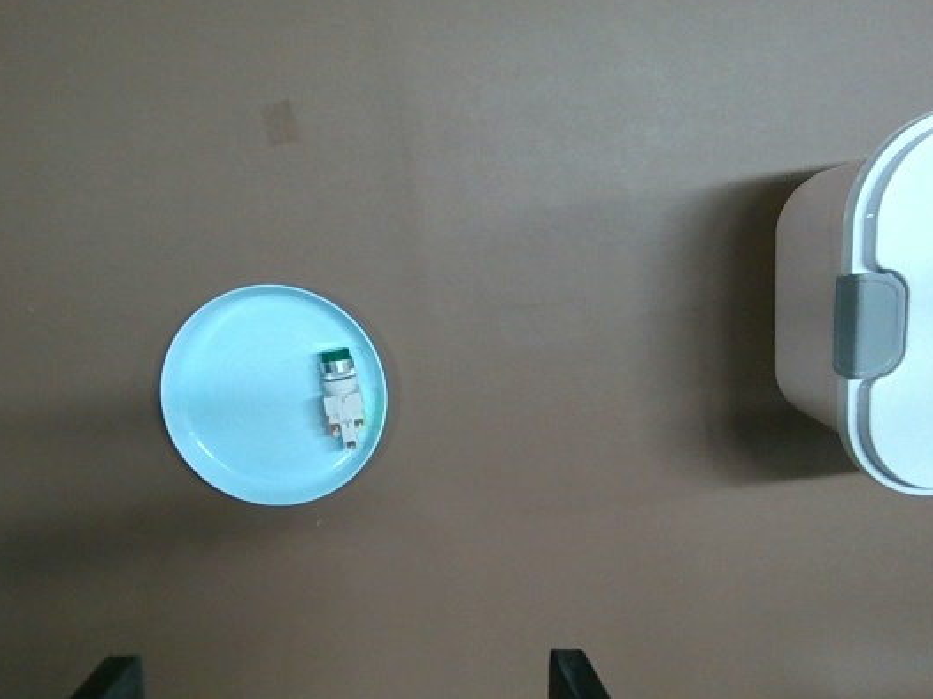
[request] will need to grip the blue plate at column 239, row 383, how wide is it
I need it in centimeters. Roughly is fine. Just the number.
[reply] 18
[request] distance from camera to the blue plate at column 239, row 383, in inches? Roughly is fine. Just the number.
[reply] 22
